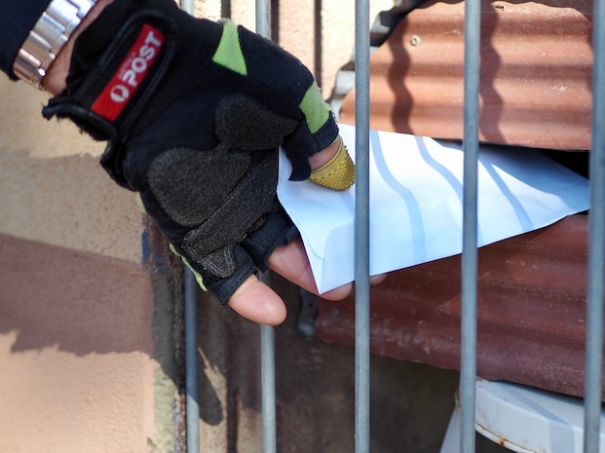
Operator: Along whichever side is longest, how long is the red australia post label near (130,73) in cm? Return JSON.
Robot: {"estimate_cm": 5.2}
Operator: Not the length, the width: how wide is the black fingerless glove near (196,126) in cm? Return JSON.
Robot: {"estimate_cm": 11.1}
